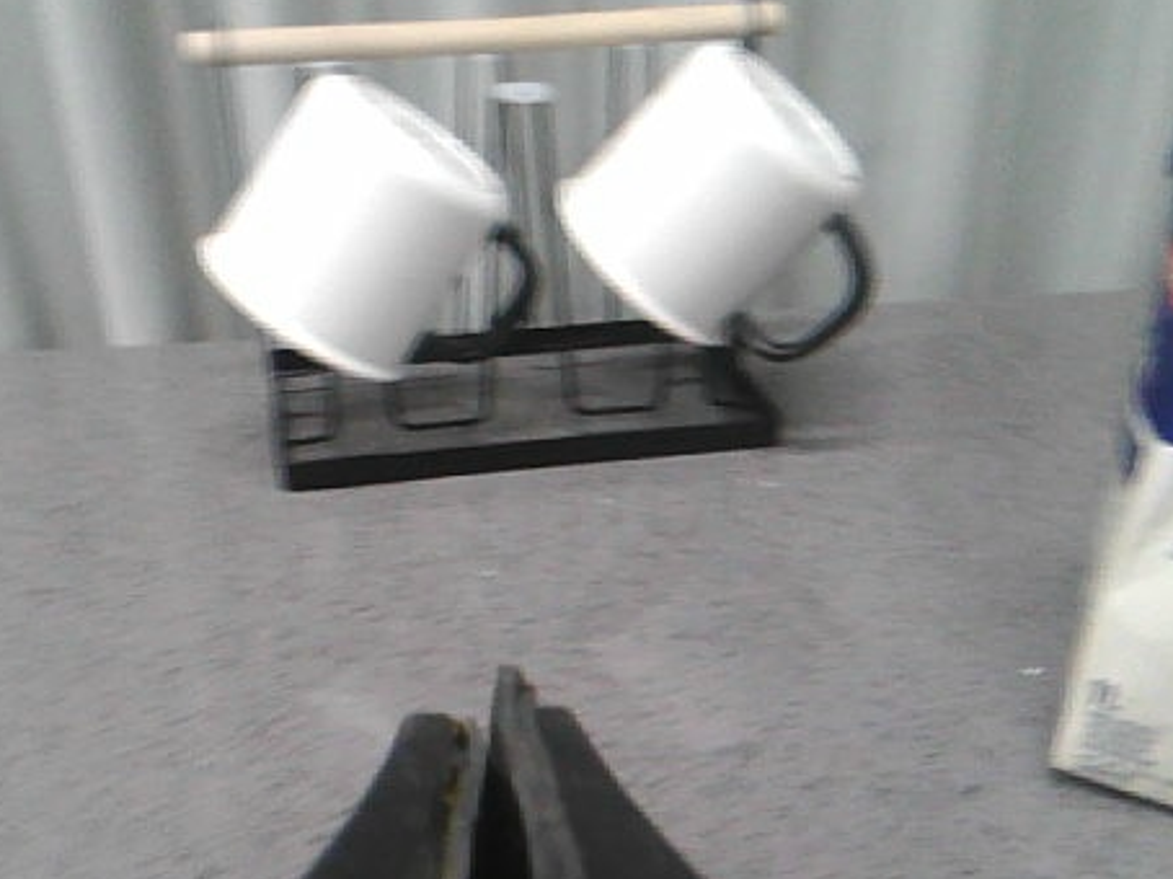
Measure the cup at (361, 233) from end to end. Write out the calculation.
True size ≈ 12.4 cm
Edges: (257, 164), (507, 329)
Size in the image = √((507 − 257)² + (329 − 164)²) = 300 px
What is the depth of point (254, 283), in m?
0.484
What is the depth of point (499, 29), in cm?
52.1
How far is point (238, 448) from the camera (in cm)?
59.0
